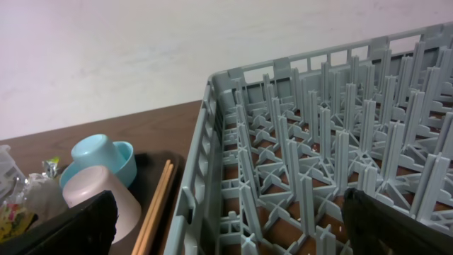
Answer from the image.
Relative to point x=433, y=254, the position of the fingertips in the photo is higher.
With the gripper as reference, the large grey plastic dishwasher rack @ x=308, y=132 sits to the right.
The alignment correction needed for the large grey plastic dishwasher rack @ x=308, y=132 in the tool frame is 13.9 centimeters right and 9.6 centimeters down.
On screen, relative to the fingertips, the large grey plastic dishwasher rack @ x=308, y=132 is higher.
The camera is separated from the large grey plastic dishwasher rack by 38.3 centimeters.
